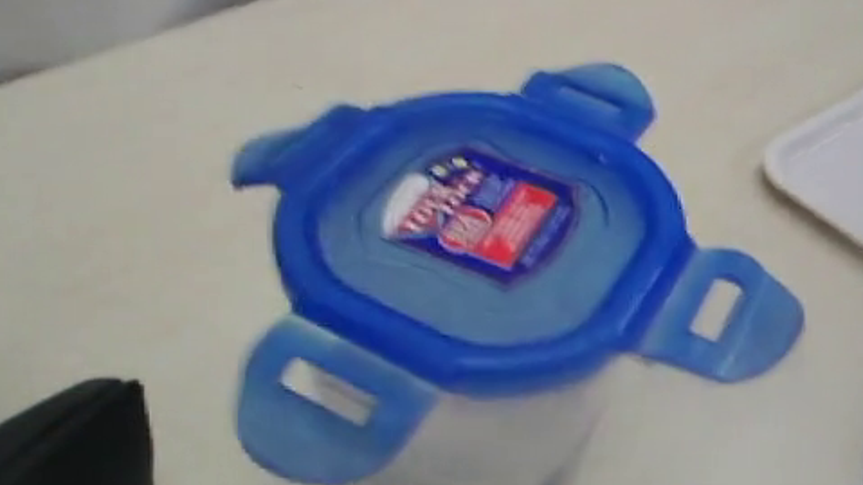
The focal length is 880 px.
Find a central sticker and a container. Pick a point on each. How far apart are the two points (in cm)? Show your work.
Central sticker: pixel (476, 210), depth ≈ 18.1 cm
Container: pixel (480, 249), depth ≈ 17.3 cm
Difference in the image plane ≈ 0.8 cm
Depth difference = 18.1 − 17.3 = 0.8 cm
Total distance = √(difference in the image plane² + depth difference²) = √(0.8² + 0.8²) = 1.1 cm
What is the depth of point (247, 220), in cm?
41.9
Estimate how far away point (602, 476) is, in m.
0.331
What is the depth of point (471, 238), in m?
0.175
